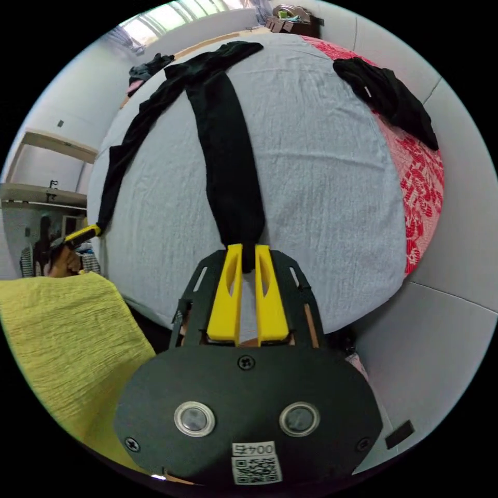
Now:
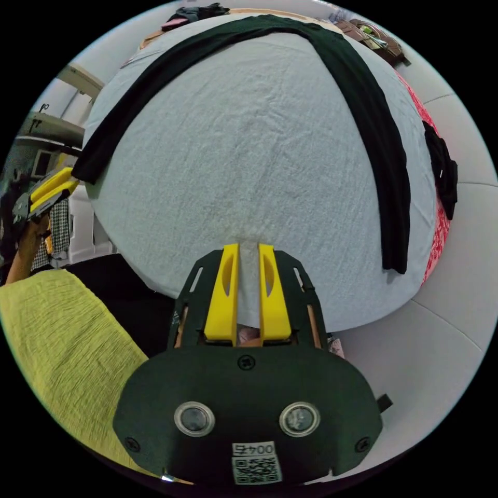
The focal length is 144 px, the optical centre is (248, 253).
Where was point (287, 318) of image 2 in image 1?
moved
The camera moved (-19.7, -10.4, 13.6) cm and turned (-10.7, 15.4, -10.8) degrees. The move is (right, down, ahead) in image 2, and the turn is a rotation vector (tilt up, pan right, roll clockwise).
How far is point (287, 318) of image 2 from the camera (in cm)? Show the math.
Match in image 1: it moved, so can't triangulate
Depth ≈ 6.6 cm
